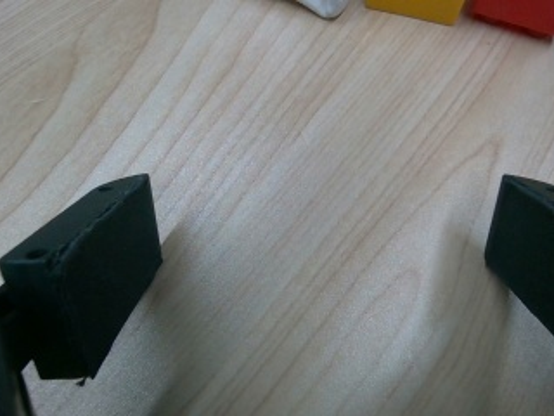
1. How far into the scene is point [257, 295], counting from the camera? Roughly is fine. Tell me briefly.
Looks like 0.09 meters.
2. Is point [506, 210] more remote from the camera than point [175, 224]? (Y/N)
N
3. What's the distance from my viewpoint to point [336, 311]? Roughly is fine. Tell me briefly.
Approximately 0.09 meters.
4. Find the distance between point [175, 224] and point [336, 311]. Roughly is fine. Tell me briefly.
My estimate is 0.05 meters.
